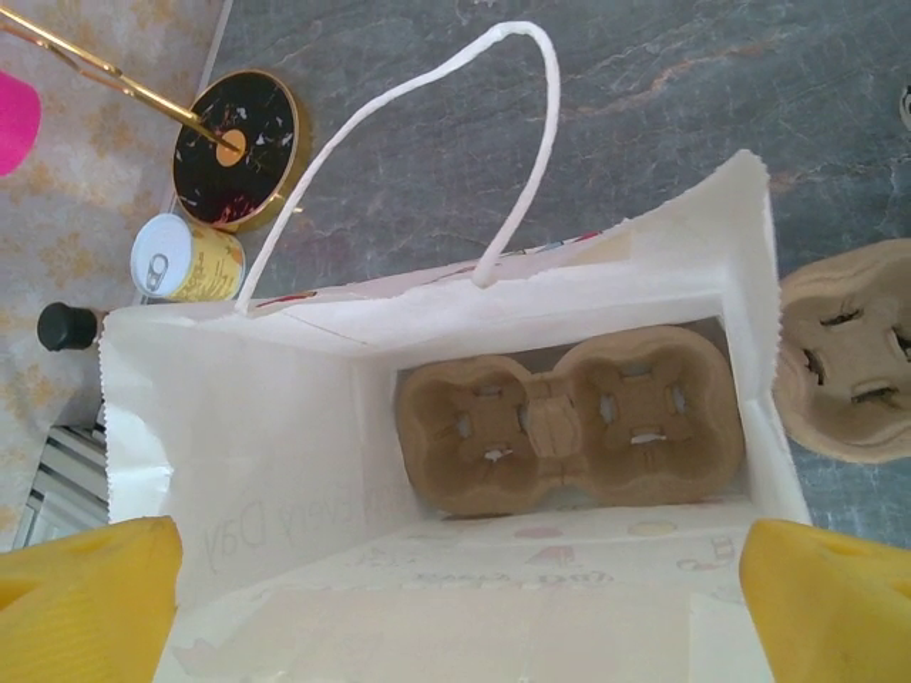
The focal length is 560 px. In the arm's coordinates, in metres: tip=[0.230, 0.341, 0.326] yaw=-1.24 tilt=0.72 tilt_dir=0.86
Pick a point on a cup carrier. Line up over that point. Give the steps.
Cup carrier: at (570, 434)
Spot straight below the gripper: (644, 454)
Gap right in the picture ≈ -0.040 m
Gap up in the picture ≈ 0.013 m
Picture right, in the arm's axes = (cos(yaw), sin(yaw)) = (cos(-1.24), sin(-1.24)) = (0.325, -0.946)
Picture up, in the arm's axes = (-sin(yaw), cos(yaw)) = (0.946, 0.325)
Move = gap right · picture right + gap up · picture up = -0.040 · (0.325, -0.946) + 0.013 · (0.946, 0.325) = (-0.001, 0.042) m
Goal = tip + move = (0.230, 0.341) + (-0.001, 0.042) = (0.229, 0.383) m
Distance to move = √((-0.001)² + 0.042²) = 0.042 m
Lined up before moving (within 0.02 m)? 0.042 ≥ 0.02, so no
